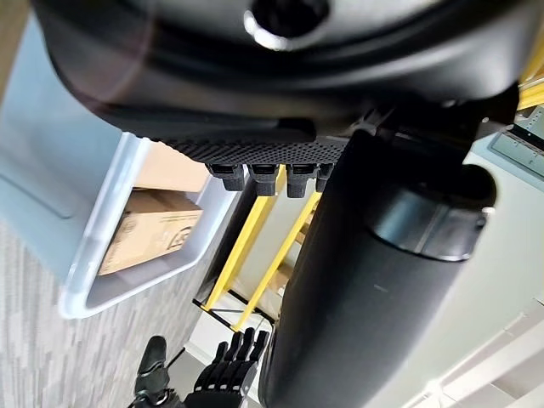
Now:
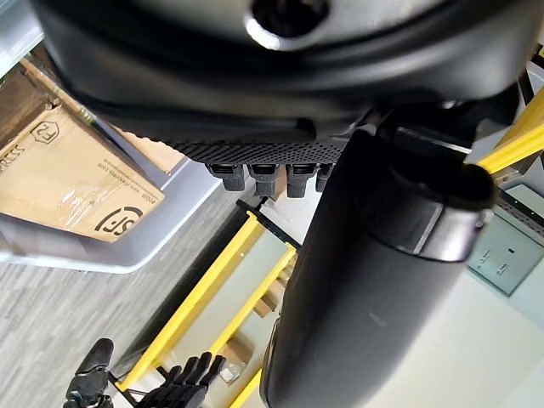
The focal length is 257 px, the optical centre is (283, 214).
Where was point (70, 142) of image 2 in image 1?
[142, 222]
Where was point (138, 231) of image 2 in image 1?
[192, 236]
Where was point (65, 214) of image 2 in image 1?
[149, 252]
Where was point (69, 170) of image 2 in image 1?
[144, 233]
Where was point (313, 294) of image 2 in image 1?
on the gripper
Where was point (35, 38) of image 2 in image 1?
[111, 203]
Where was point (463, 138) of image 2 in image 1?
on the gripper
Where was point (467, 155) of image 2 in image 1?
on the gripper
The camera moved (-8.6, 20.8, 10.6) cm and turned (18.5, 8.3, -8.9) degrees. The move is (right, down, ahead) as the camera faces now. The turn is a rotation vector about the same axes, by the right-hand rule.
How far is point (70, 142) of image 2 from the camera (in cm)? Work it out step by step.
In image 1: (142, 222)
Lens distortion: small
Corrected for the turn = (142, 222) rotated by (-18.5, -8.3, 8.9) degrees = (73, 285)
Shift in y = 285 − 142 = 143 px
Pixels from centre = 285 − 214 = 71 px
Depth = (focal length × move down − pixels from centre × move ahead) ÷ shift = (257 × 20.8 − 71 × 10.6) ÷ 143 = (5345.6 − 752.6) ÷ 143 = 4593 ÷ 143 = 32.1 cm
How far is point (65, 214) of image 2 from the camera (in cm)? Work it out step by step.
In image 1: (149, 252)
Lens distortion: small
Corrected for the turn = (149, 252) rotated by (-18.5, -8.3, 8.9) degrees = (68, 323)
Shift in y = 323 − 214 = 109 px
Pixels from centre = 323 − 214 = 109 px
Depth = (focal length × move down − pixels from centre × move ahead) ÷ shift = (257 × 20.8 − 109 × 10.6) ÷ 109 = (5345.6 − 1155.4) ÷ 109 = 4190.2 ÷ 109 = 38.4 cm
